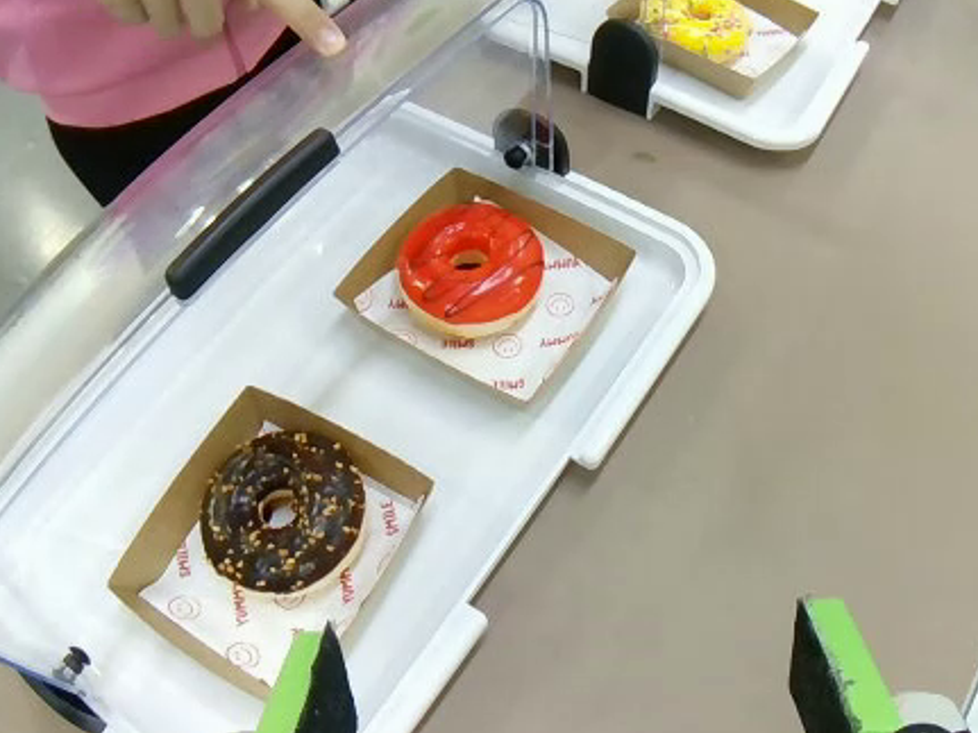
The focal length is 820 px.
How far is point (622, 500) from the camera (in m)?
0.460
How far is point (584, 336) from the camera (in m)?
0.505
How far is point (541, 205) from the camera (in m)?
0.524
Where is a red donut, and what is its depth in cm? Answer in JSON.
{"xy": [470, 264], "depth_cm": 50.2}
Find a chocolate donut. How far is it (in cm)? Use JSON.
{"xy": [284, 504], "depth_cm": 43.1}
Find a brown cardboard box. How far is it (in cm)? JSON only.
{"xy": [178, 514], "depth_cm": 42.0}
